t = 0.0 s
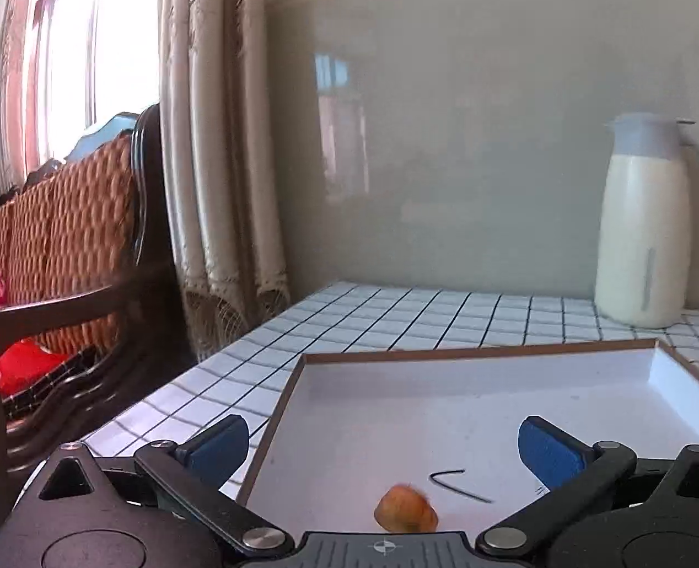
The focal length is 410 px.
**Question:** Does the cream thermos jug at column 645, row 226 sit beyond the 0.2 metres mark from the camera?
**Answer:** yes

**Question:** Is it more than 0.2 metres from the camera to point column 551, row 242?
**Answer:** yes

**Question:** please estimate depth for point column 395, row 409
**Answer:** about 0.33 metres

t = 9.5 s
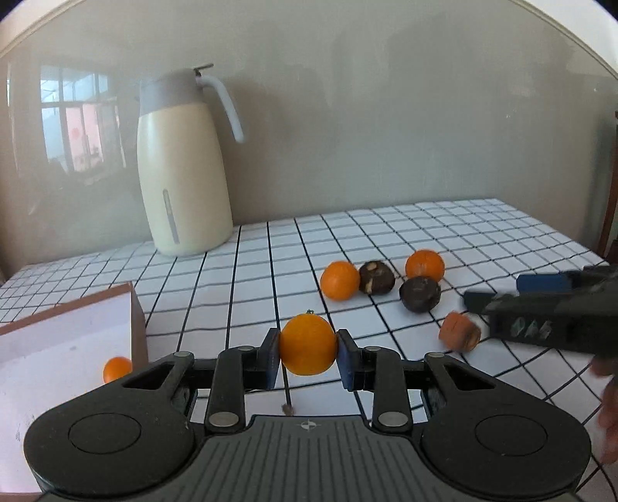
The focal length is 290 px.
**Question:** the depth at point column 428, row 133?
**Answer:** about 0.48 metres

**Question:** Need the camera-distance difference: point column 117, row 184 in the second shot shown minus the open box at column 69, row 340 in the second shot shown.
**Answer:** about 0.20 metres

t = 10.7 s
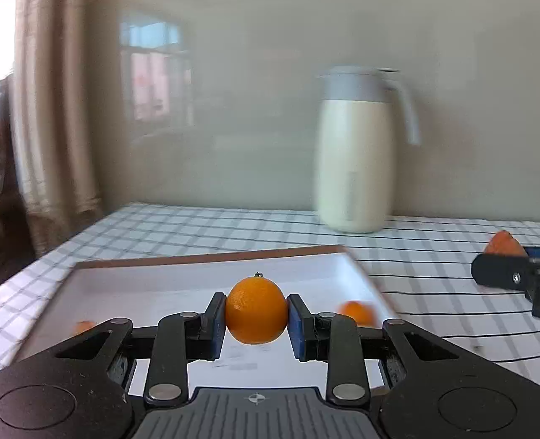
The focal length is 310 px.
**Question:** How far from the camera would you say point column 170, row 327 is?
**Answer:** about 0.09 metres

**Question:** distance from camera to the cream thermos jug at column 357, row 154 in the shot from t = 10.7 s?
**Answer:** about 0.47 metres

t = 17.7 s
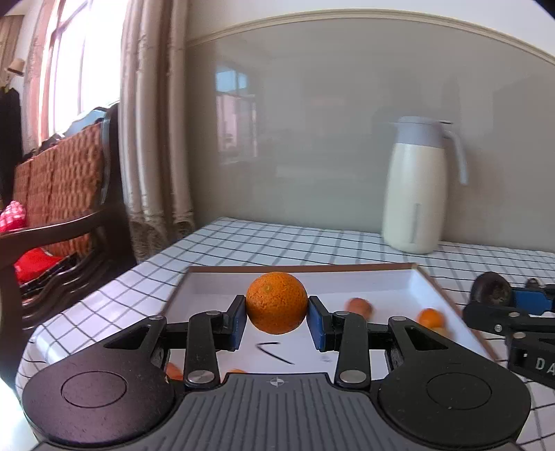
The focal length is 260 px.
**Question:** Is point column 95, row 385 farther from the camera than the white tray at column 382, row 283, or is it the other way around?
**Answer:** the white tray at column 382, row 283

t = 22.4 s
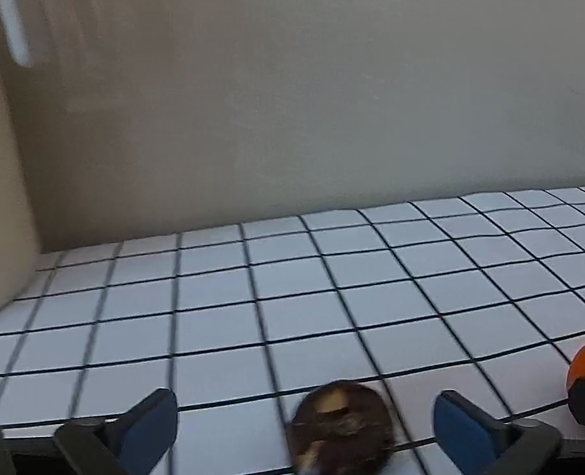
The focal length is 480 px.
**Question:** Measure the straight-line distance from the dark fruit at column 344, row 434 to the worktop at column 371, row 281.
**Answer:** about 0.14 metres

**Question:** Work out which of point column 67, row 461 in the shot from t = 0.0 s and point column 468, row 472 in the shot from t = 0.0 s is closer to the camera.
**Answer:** point column 67, row 461 in the shot from t = 0.0 s

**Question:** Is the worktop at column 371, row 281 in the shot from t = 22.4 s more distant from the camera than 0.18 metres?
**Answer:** yes

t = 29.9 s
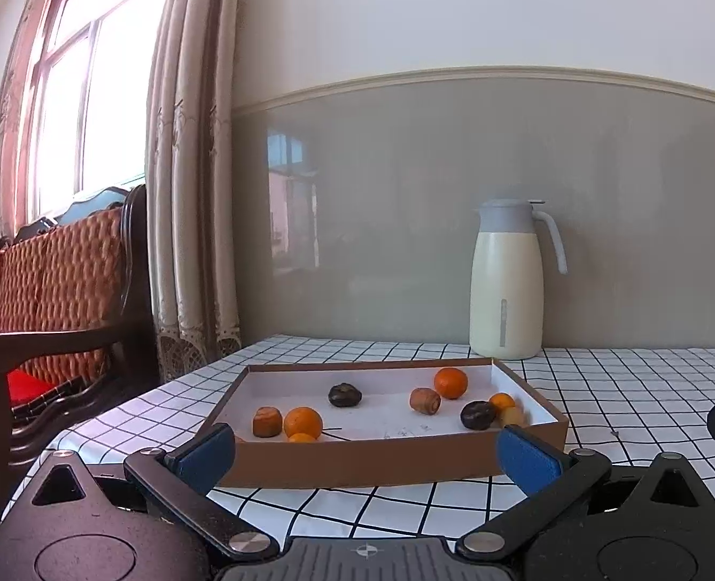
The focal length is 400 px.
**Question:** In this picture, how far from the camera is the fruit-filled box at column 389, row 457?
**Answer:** about 0.30 metres

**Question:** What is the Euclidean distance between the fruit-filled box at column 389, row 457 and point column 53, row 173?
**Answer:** about 1.92 metres

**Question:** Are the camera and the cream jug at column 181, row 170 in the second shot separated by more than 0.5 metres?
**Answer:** no

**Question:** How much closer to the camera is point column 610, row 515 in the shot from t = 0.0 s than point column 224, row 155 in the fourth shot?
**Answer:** 0.63 metres

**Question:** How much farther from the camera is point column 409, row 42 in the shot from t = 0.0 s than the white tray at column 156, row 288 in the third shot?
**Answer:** 0.23 metres

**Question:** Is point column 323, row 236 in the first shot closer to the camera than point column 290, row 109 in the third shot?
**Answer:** no

